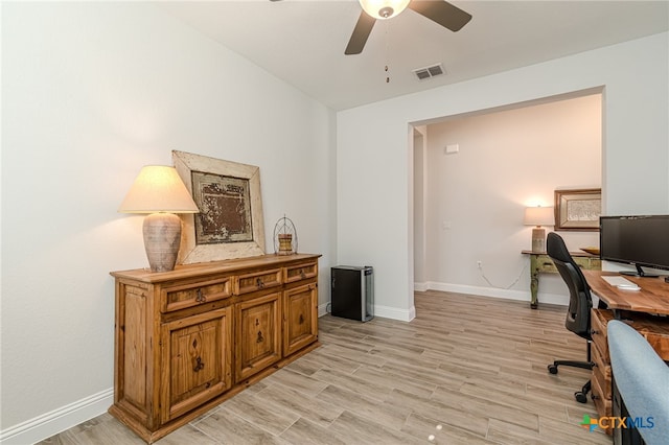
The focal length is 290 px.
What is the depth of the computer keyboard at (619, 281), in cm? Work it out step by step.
Endpoints: (601, 277), (637, 286)
Real span ~ 25.8 cm
Span in the image = sqrt((637 - 601)**2 + (286 - 277)**2) = 37 px
Distance from the camera = focal length * real span / span in the image = 290 * 25.8 / 37 = 202.2 cm
